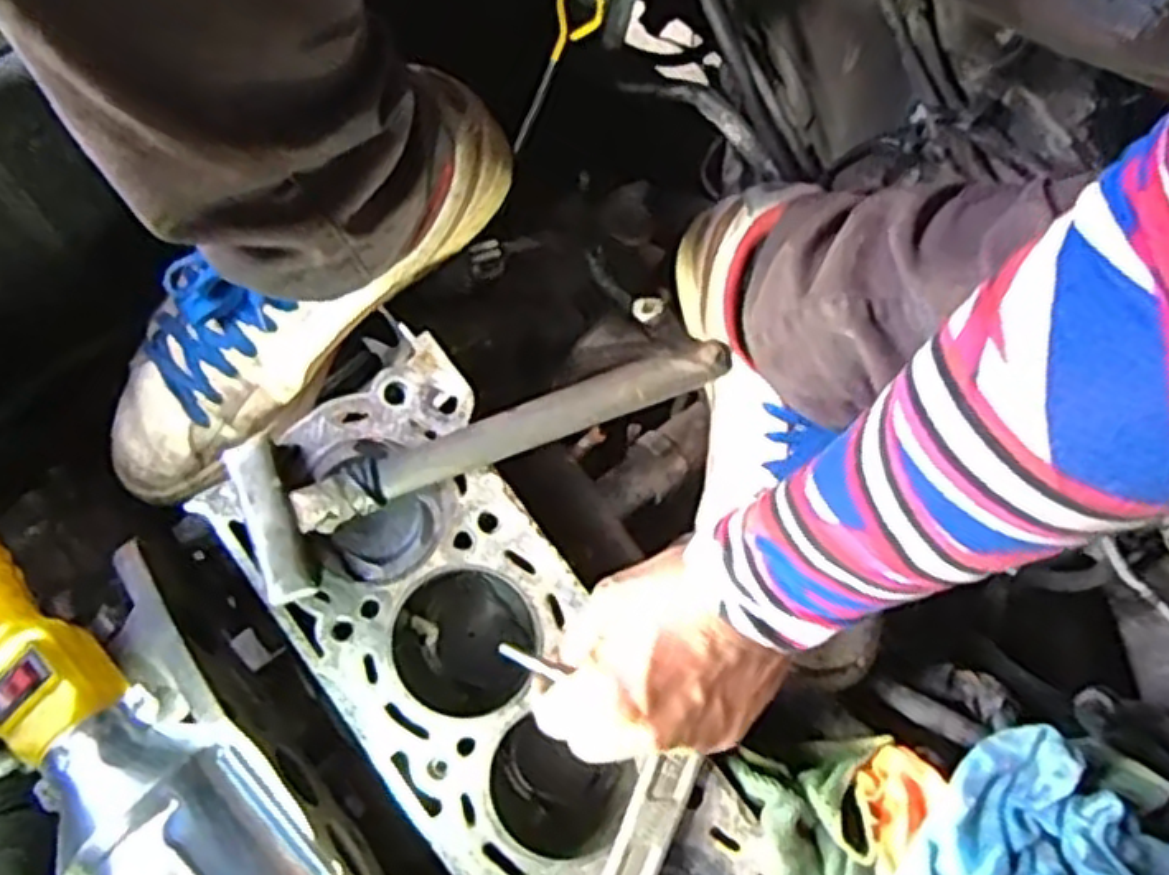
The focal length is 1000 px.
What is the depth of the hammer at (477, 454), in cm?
51.3
